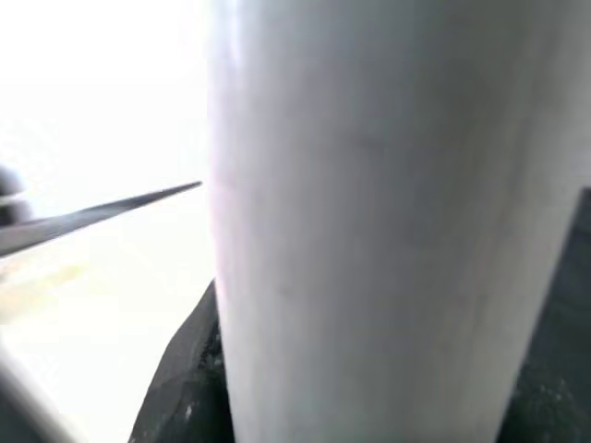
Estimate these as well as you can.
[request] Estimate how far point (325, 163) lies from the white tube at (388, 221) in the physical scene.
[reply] around 1.0 centimetres
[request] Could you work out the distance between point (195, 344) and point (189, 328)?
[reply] around 0.4 centimetres
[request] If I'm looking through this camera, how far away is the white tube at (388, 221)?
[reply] around 4.5 centimetres
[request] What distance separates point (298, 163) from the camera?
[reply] around 4.5 centimetres
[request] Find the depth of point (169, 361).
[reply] around 6.2 centimetres
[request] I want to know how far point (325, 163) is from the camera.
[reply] around 4.4 centimetres
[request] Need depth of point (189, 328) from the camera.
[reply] around 6.6 centimetres
